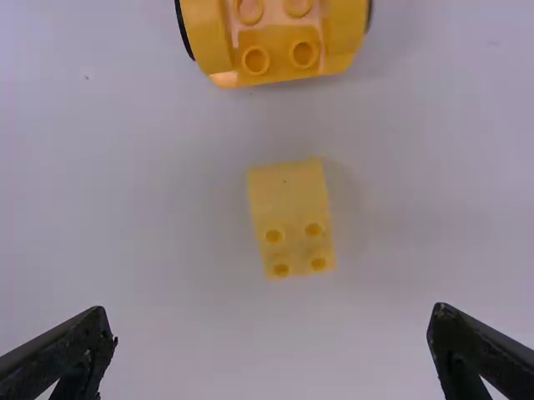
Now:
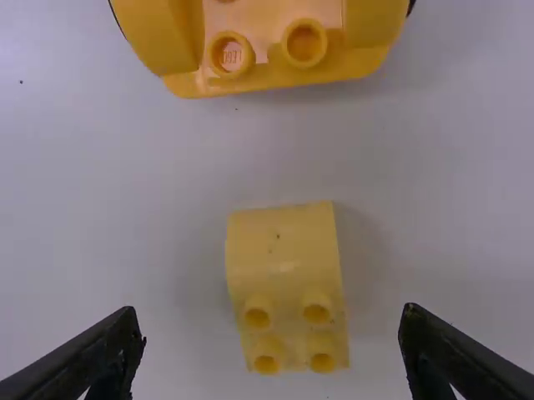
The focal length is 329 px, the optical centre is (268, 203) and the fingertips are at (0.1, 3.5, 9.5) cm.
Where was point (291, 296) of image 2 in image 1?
[296, 221]
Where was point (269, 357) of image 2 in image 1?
[283, 264]
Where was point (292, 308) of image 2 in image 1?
[297, 228]
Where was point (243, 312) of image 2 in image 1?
[264, 233]
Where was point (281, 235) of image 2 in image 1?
[287, 181]
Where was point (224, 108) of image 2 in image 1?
[243, 95]
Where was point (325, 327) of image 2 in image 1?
[320, 239]
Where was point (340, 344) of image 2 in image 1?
[330, 250]
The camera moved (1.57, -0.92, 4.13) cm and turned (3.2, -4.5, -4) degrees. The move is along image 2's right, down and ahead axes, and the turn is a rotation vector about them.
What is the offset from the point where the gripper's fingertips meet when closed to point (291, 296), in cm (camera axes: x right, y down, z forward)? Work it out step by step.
Match in image 1: (296, 221)
Lens distortion: small
Corrected for the turn = (296, 221) rotated by (-3.2, 4.5, 4) degrees = (320, 243)
Shift in y = 243 - 296 = -53 px
Pixels from centre = 243 - 203 = 40 px
Depth = (focal length * move down - pixels from centre * move ahead) / shift = (329 * (-0.92) - 40 * 4.13) / (-53) = (-302.68 - 165.2) / (-53) = -467.88 / (-53) = 8.8 cm
Right of the camera = (x - centre x) * depth / focal length = (291 - 268) * 8.8 / 329 = 0.6 cm
Down from the camera = (y - centre y) * depth / focal length = (296 - 203) * 8.8 / 329 = 2.5 cm
Offset = (right, down, depth) - fingertips = (0.6, 2.5, 8.8) - (0.1, 3.5, 9.5) = (0.5, -1.0, -0.7) cm
Between the fingers? maybe
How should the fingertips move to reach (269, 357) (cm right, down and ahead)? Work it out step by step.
Match in image 1: (283, 264)
Lens distortion: small
Corrected for the turn = (283, 264) rotated by (-3.2, 4.5, 4) degrees = (304, 285)
Shift in y = 285 - 357 = -72 px
Pixels from centre = 285 - 203 = 82 px
Depth = (focal length * move down - pixels from centre * move ahead) / shift = (329 * (-0.92) - 82 * 4.13) / (-72) = (-302.68 - 338.66) / (-72) = -641.34 / (-72) = 8.9 cm
Right of the camera = (x - centre x) * depth / focal length = (269 - 268) * 8.9 / 329 = 0.0 cm
Down from the camera = (y - centre y) * depth / focal length = (357 - 203) * 8.9 / 329 = 4.2 cm
Offset = (right, down, depth) - fingertips = (0.0, 4.2, 8.9) - (0.1, 3.5, 9.5) = (-0.1, 0.7, -0.6) cm
Between the fingers? yes
